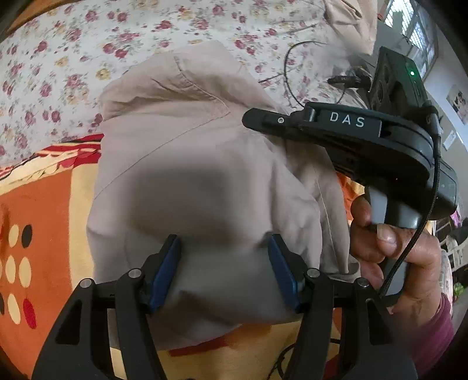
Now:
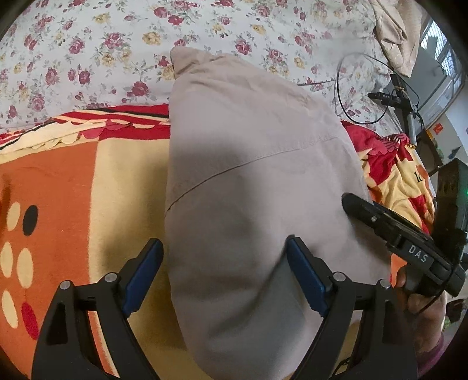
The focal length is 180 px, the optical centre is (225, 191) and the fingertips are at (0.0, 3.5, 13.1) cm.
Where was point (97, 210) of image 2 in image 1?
[74, 223]
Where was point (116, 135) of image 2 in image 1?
[85, 161]
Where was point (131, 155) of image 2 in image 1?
[97, 177]
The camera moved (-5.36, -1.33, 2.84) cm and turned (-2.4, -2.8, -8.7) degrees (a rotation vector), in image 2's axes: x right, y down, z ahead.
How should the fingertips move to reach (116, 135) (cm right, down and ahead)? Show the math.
In image 1: (85, 161)
Lens distortion: too large to triangulate
Estimated depth ≈ 18.6 cm
Right of the camera ≈ -13.6 cm
Down from the camera ≈ -7.0 cm
From the fingertips = (right, down, depth) − fingertips = (-13.6, -7.0, 18.6) − (0.0, 3.5, 13.1) = (-13.6, -10.5, 5.5) cm
Is that point where the fingertips would close? no
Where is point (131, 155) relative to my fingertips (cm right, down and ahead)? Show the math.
In image 1: (97, 177)
Lens distortion: too large to triangulate
Estimated depth ≈ 17.4 cm
Right of the camera ≈ -10.2 cm
Down from the camera ≈ -3.9 cm
From the fingertips = (right, down, depth) − fingertips = (-10.2, -3.9, 17.4) − (0.0, 3.5, 13.1) = (-10.2, -7.4, 4.3) cm
Is that point where the fingertips would close? no
